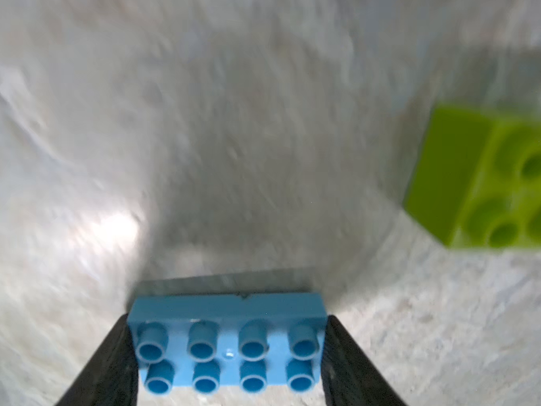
To crop the light blue oblong brick near (x=227, y=338) out of the photo while keeping the lime square brick near (x=504, y=178), which edge should you trim from: top or bottom? Format: JSON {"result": "bottom"}
If someone viewed this photo upside down, would the light blue oblong brick near (x=227, y=338) look higher than the lime square brick near (x=504, y=178) to them? Format: JSON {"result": "yes"}
Looking at this photo directly, which side of the picture is the lime square brick near (x=504, y=178) on, left or right? Format: JSON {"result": "right"}
If you were aiming the camera, would you swing it left or right to put the lime square brick near (x=504, y=178) dead centre? Format: JSON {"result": "right"}
